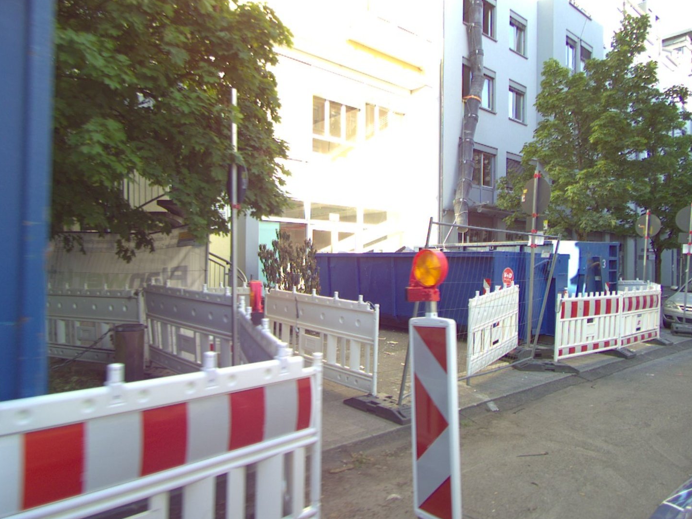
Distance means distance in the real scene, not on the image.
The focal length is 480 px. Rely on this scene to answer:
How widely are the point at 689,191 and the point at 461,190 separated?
354 inches

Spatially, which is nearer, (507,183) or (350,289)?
(350,289)

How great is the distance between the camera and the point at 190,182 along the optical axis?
4.92m

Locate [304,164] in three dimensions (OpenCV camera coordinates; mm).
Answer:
(-1291, -2789, 14533)

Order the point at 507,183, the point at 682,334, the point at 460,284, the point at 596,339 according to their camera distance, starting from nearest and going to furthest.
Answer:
the point at 596,339
the point at 460,284
the point at 682,334
the point at 507,183

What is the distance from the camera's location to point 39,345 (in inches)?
260

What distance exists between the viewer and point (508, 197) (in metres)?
17.0

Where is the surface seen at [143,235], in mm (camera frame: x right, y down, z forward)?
(-2703, -316, 6145)

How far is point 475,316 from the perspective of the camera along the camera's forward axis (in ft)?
20.9

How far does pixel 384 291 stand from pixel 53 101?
1005 centimetres

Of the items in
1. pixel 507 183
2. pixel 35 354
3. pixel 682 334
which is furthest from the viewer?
pixel 507 183

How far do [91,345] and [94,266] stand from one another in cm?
112

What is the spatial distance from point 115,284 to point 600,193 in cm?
1324

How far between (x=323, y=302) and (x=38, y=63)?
4.67 m

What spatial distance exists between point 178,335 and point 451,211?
14270 millimetres

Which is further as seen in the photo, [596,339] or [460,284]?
[460,284]

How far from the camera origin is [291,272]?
1105cm

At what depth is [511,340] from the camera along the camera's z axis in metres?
7.73

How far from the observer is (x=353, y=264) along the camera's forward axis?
39.9 feet

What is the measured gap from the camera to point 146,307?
19.2ft

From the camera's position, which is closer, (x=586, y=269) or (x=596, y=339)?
(x=596, y=339)

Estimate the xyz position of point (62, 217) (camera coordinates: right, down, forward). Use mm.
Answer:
(-2937, -423, 4686)

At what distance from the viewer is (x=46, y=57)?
1484 millimetres
